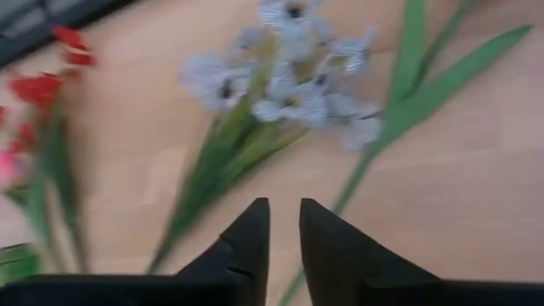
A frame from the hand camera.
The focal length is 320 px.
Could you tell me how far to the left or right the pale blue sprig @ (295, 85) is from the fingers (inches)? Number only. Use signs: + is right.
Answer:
0.6
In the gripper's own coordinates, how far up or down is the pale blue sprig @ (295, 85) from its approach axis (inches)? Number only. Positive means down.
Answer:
-1.0
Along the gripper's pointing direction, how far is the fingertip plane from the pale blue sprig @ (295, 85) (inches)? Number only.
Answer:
4.8
